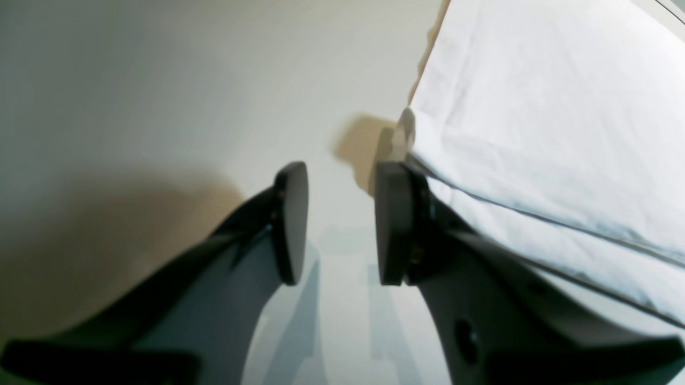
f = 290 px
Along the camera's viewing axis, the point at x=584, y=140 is 22.2cm out.
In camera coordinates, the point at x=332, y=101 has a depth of 21.1cm.
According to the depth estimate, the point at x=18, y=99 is 18.1cm from the camera.
